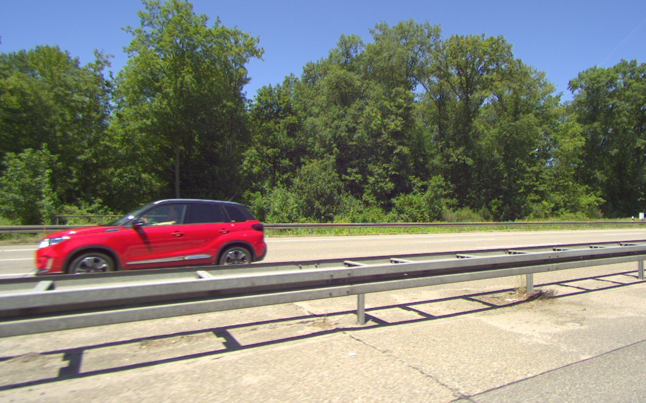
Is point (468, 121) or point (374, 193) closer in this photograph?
point (374, 193)

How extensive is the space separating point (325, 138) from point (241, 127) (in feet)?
37.6

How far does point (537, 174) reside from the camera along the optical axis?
59686 mm

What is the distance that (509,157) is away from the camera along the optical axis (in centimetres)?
5460

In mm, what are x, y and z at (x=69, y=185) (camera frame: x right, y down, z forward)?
(-22858, -1434, 36091)

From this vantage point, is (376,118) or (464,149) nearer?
(376,118)

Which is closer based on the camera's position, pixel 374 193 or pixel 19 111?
pixel 19 111

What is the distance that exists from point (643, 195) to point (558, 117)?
19821mm

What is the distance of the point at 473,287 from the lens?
690 centimetres

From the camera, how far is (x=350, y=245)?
9.48m

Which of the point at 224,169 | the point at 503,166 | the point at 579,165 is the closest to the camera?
the point at 224,169

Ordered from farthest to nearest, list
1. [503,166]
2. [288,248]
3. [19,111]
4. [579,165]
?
[579,165], [503,166], [19,111], [288,248]

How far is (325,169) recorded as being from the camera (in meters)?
45.1

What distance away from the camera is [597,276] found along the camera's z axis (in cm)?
809

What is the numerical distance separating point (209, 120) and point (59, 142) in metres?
14.5

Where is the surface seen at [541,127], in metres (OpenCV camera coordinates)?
(36.29, -11.77, 62.42)

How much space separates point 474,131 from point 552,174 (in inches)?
713

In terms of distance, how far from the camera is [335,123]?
159 feet

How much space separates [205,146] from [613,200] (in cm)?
7855

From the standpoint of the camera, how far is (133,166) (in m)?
44.9

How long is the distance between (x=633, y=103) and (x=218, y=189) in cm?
7404

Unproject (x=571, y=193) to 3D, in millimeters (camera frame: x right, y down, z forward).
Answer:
(41547, -1329, 62811)

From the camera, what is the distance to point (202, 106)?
40.5 meters
